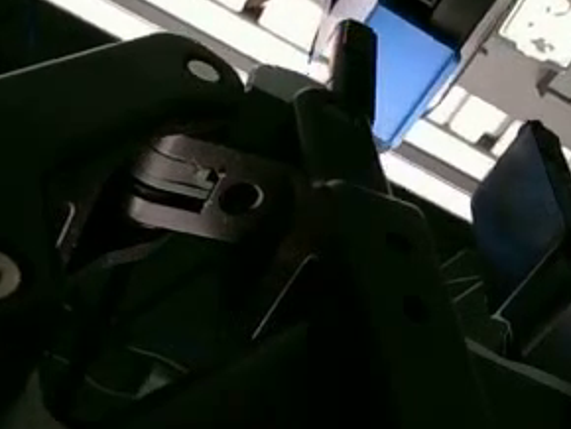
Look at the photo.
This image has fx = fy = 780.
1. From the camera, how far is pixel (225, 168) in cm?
10.7 centimeters.
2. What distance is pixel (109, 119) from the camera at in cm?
9.4 centimeters.
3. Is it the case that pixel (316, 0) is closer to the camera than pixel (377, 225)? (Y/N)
N.
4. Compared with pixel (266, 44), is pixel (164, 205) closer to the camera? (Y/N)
Y.
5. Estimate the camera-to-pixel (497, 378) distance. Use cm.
8.8 centimeters.
